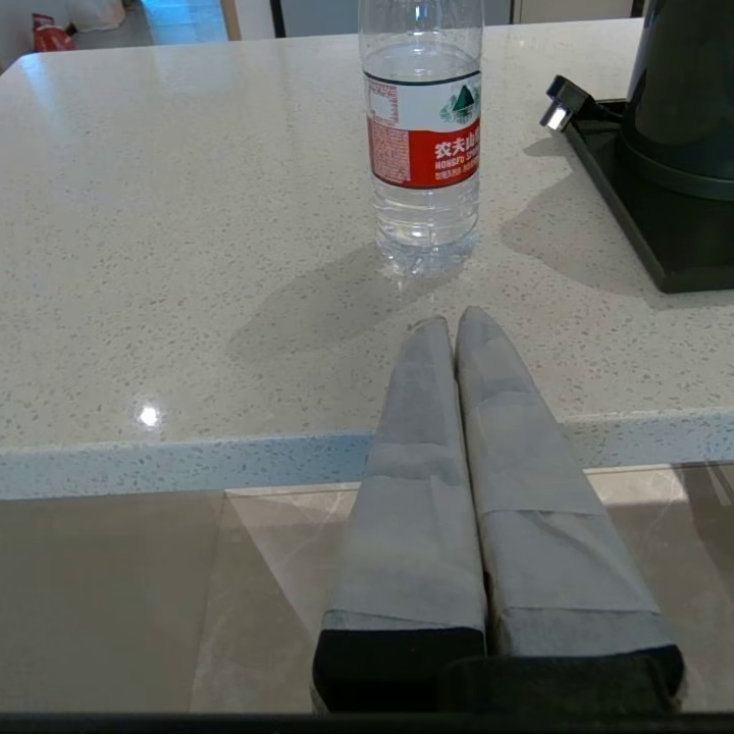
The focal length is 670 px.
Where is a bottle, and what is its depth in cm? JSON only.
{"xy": [419, 34], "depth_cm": 31.9}
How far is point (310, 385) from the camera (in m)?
0.347
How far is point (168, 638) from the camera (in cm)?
103.2
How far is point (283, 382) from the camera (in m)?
0.349
